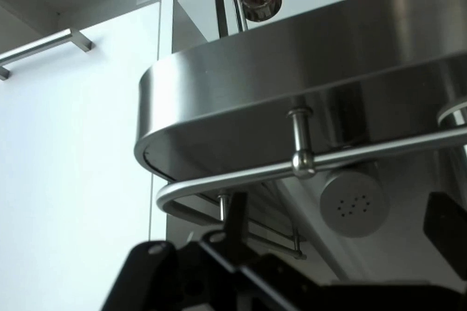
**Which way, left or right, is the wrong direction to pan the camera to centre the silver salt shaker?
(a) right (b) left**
(b)

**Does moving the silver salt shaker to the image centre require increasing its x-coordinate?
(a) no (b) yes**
(a)

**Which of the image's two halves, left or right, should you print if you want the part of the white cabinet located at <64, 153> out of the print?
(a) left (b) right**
(b)

